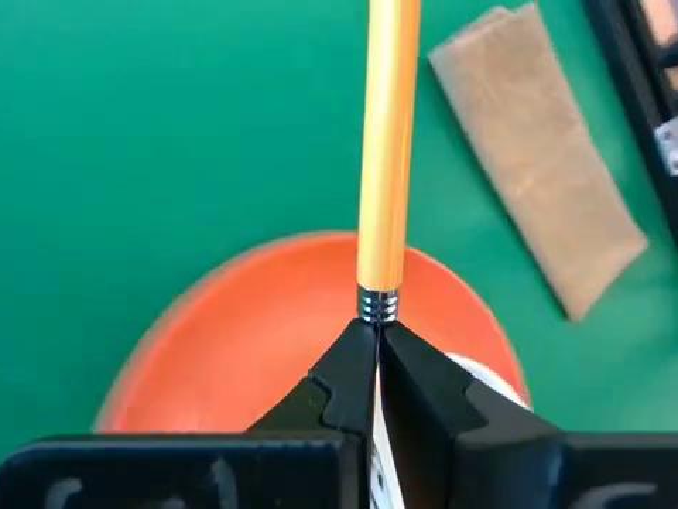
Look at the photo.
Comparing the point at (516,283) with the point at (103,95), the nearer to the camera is the point at (103,95).
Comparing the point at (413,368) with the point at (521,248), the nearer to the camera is the point at (413,368).
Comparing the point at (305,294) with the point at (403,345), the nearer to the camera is the point at (403,345).
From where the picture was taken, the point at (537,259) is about 14.3 inches away.
